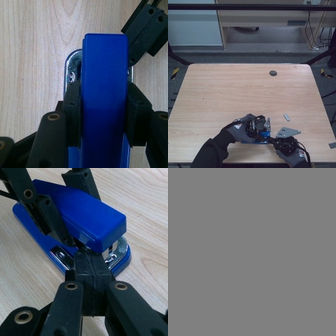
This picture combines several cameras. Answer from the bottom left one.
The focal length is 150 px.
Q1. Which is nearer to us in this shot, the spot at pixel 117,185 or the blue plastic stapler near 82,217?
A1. the blue plastic stapler near 82,217

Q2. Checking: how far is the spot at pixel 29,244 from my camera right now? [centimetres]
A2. 15.1 centimetres

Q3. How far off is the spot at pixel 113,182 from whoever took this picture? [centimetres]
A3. 19.6 centimetres

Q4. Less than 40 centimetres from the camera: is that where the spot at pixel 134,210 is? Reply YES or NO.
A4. YES

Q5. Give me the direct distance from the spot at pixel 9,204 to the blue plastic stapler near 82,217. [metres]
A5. 0.142 metres

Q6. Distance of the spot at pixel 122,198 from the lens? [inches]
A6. 7.0 inches

